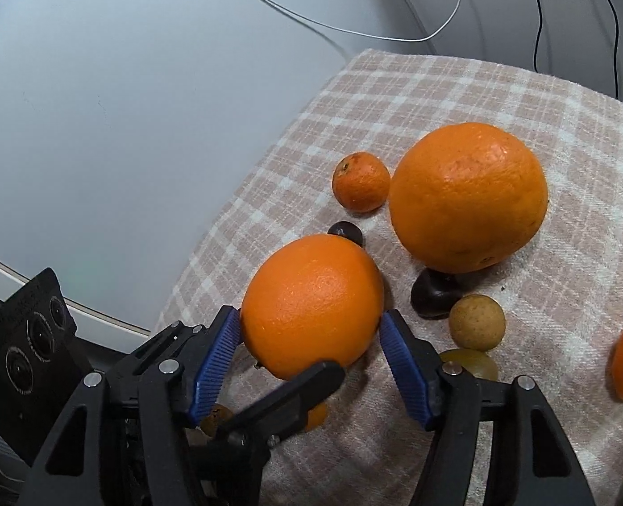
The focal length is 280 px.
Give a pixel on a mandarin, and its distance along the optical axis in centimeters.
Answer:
[360,180], 15.8 centimeters

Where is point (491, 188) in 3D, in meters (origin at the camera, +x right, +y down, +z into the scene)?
(0.060, -0.021, 0.075)

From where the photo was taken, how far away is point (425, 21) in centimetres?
30.1

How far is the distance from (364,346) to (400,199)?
65mm

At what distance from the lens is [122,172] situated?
0.689 feet

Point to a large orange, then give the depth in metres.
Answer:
(313, 304), 0.106 metres

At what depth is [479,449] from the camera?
8.3cm

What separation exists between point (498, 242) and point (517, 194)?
0.02m

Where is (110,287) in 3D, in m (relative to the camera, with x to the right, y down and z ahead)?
(-0.226, 0.041, 0.248)

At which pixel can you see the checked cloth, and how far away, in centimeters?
[438, 91], 18.4 centimeters

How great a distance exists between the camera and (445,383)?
0.07 meters

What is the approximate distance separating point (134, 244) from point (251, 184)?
5.58 inches

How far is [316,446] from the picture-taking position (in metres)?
0.12

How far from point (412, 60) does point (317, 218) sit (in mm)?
197

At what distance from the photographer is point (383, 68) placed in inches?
9.33

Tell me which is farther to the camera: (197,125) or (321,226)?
(197,125)

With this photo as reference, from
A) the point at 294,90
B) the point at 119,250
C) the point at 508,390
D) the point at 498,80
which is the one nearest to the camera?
the point at 508,390

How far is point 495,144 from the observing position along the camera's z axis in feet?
0.25

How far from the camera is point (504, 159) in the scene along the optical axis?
2.89 inches

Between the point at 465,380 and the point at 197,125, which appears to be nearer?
the point at 465,380
